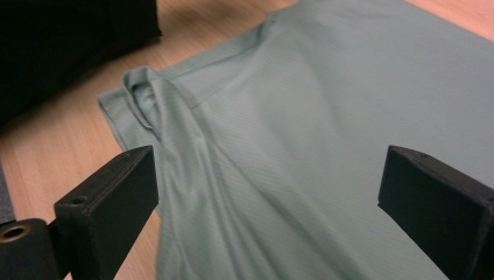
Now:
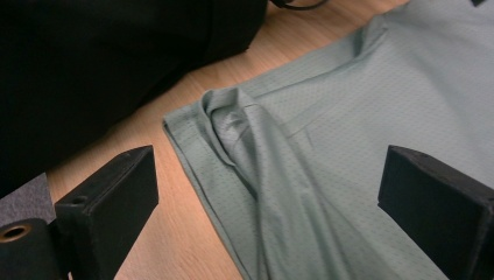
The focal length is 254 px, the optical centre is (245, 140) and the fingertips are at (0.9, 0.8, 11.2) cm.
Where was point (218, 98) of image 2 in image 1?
[135, 76]
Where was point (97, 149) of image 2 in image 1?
[41, 123]
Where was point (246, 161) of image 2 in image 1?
[157, 122]
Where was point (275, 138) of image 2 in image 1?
[176, 102]
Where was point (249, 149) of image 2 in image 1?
[159, 113]
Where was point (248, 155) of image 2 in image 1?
[158, 117]
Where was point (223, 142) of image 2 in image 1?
[142, 111]
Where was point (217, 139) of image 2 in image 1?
[138, 109]
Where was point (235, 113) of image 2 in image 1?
[149, 87]
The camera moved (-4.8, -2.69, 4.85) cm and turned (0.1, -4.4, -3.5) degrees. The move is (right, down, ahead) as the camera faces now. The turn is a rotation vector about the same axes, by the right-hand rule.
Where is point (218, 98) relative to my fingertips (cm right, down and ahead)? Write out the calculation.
Match in image 1: (135, 76)
Lens distortion: small
Without the rotation = (135, 76) rotated by (-0.1, 4.4, 3.5) degrees = (161, 72)
Disparity in x = 161 - 218 = -57 px
Pixels from centre = 161 - 245 = -84 px
Depth = (focal length * move right - pixels from centre * move ahead) / disparity = (254 * (-4.8) - (-84) * 4.85) / (-57) = (-1219.2 - (-407.4)) / (-57) = -811.8 / (-57) = 14.2 cm
Right of the camera = (x - centre x) * depth / focal length = (218 - 245) * 14.2 / 254 = -1.5 cm
Down from the camera = (y - centre y) * depth / focal length = (98 - 140) * 14.2 / 254 = -2.3 cm
Offset = (right, down, depth) - fingertips = (-1.5, -2.3, 14.2) - (0.9, 0.8, 11.2) = (-2.4, -3.1, 3.0) cm
Would closing now pinch that exact spot? no
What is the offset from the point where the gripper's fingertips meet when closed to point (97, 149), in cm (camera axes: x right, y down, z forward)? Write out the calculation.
Match in image 1: (41, 123)
Lens distortion: small
Without the rotation = (41, 123) rotated by (-0.1, 4.4, 3.5) degrees = (73, 113)
Disparity in y = 113 - 149 = -36 px
Pixels from centre = 113 - 140 = -27 px
Depth = (focal length * move down - pixels from centre * move ahead) / disparity = (254 * (-2.69) - (-27) * 4.85) / (-36) = (-683.26 - (-130.95)) / (-36) = -552.31 / (-36) = 15.3 cm
Right of the camera = (x - centre x) * depth / focal length = (97 - 245) * 15.3 / 254 = -8.9 cm
Down from the camera = (y - centre y) * depth / focal length = (149 - 140) * 15.3 / 254 = 0.5 cm
Offset = (right, down, depth) - fingertips = (-8.9, 0.5, 15.3) - (0.9, 0.8, 11.2) = (-9.8, -0.3, 4.1) cm
Would closing now pinch that exact spot? no
